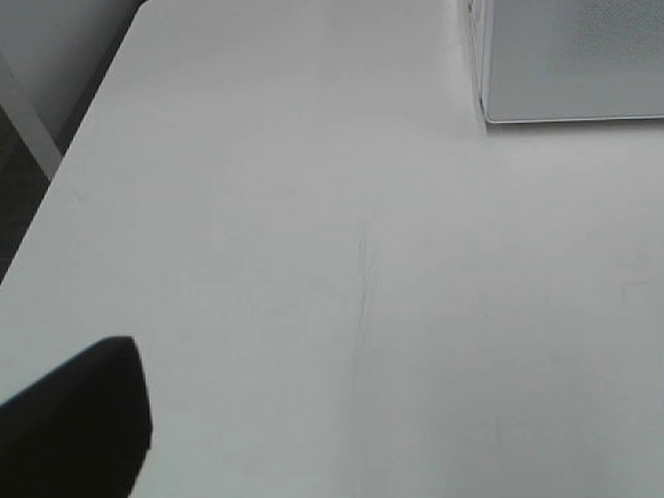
1. Is it a move to the right to line the TCP up with the microwave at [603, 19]?
yes
2. Would the hand remain short of the microwave following a 24 cm forward move along its axis?
yes
3. vertical distance from gripper axis to the microwave (end-effector frame) (cm)?
up by 3.4
